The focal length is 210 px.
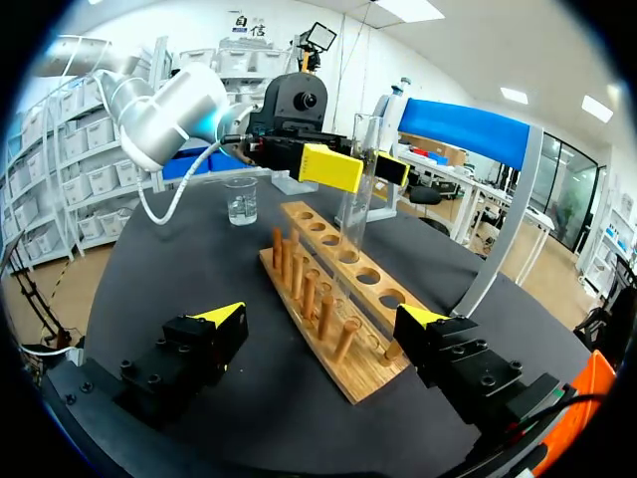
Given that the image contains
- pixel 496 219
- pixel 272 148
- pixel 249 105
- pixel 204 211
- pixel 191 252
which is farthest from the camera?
pixel 496 219

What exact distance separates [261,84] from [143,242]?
149.2 centimetres

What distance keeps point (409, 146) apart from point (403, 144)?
3.27 inches

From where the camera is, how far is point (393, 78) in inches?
97.31

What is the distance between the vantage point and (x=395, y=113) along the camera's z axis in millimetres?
283

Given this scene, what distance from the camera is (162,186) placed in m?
1.351

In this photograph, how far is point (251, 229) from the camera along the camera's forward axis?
0.383 m

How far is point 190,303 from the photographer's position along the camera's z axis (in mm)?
217

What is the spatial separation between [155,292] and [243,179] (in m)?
0.264

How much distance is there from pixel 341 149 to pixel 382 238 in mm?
228

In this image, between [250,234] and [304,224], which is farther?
[250,234]

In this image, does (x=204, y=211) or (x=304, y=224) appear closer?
(x=304, y=224)

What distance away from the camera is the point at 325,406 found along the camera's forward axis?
0.137m

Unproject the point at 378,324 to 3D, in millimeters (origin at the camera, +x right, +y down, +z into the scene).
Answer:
(66, 108, 226)

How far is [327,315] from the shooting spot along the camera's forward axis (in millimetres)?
167

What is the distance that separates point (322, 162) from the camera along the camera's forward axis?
0.134 m

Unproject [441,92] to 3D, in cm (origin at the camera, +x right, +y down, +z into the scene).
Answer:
(243.5, -288.0, 307.3)
